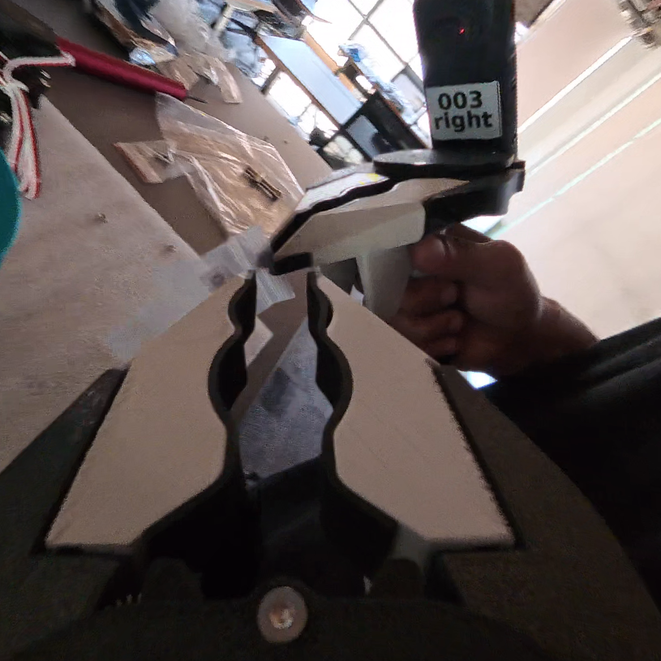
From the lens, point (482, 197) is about 7.6 inches away.
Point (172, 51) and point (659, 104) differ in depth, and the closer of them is point (172, 51).
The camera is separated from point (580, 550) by 2.6 inches.
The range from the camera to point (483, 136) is 10.0 inches.
